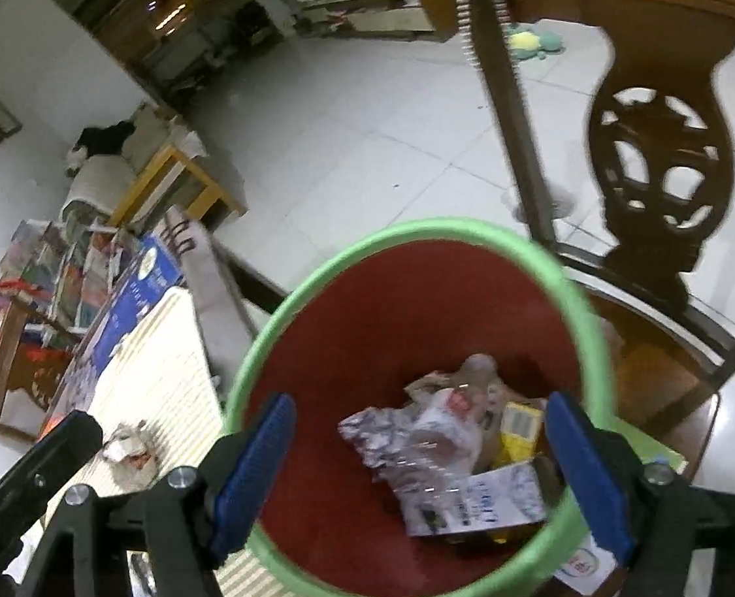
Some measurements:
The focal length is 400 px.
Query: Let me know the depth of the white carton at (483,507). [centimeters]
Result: 27.8
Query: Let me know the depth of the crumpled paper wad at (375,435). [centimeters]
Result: 33.6
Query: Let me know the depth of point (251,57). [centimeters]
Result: 430.5
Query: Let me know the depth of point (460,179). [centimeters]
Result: 139.3
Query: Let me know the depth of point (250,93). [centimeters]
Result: 332.6
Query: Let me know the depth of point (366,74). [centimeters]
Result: 225.2
